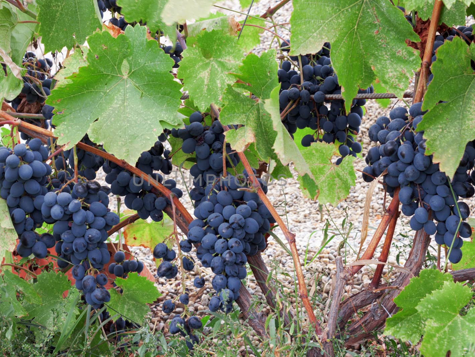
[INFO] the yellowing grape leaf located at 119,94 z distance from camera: 31.1 in
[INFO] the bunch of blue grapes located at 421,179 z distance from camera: 30.1 in
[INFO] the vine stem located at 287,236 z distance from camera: 29.8 in
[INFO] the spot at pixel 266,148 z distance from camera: 31.0 in
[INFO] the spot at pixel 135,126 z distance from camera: 30.5 in
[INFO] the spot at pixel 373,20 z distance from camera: 29.3 in
